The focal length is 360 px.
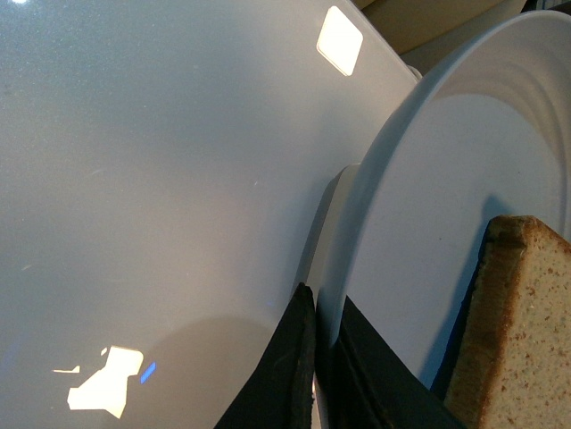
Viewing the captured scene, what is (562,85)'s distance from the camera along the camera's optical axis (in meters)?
0.15

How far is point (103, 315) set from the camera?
315mm

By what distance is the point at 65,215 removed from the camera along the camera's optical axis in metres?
0.30

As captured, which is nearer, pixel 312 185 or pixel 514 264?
pixel 514 264

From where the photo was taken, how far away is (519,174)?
0.527 ft

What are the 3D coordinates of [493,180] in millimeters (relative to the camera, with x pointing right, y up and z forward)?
(89, 16, 151)

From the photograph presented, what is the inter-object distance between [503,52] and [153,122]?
0.993 ft

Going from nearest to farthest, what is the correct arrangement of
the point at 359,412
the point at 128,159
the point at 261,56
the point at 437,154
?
the point at 359,412 → the point at 437,154 → the point at 128,159 → the point at 261,56

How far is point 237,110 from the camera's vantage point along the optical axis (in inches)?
15.77

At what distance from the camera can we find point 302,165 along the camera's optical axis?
0.45 m

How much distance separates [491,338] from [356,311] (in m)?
0.08

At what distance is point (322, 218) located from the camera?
0.47 meters

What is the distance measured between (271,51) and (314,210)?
20.2 cm

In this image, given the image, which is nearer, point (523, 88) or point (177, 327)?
point (523, 88)

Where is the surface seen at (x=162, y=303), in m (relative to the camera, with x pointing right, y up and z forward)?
(-0.119, -0.082, 0.346)

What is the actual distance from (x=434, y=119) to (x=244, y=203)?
29.7 cm

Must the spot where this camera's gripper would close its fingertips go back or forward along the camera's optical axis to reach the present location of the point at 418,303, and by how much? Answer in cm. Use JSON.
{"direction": "forward", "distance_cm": 3.1}

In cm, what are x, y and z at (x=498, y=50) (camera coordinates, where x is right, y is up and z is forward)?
(7.4, 5.9, 12.2)

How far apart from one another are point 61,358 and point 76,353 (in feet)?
0.04

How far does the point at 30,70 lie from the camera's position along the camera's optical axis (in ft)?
0.93

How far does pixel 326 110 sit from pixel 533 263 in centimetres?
37.8

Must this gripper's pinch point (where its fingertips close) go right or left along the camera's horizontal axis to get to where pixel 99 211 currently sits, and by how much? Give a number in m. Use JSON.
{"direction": "left", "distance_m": 0.174}

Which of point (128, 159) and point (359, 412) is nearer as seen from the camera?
point (359, 412)

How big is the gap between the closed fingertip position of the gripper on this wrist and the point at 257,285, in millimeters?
316

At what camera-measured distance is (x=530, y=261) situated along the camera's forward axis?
0.14 metres

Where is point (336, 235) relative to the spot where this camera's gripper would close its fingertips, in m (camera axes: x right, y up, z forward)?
(0.003, 0.018, -0.017)

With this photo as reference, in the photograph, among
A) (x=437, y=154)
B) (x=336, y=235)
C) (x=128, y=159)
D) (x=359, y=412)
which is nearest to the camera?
(x=359, y=412)
